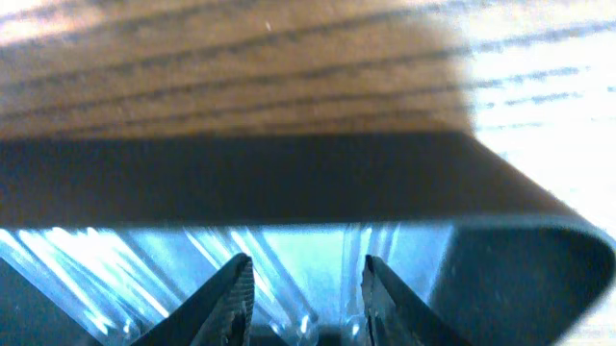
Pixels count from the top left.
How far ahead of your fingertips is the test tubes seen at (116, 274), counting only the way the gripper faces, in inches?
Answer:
Only counting the approach direction, the test tubes seen at (116, 274) are forward of the fingertip plane by 0.9 in.
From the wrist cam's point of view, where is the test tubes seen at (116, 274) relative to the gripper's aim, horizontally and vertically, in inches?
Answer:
In its own frame, the gripper should go toward the test tubes seen at (116, 274) by 3.2 in left and 1.0 in down.
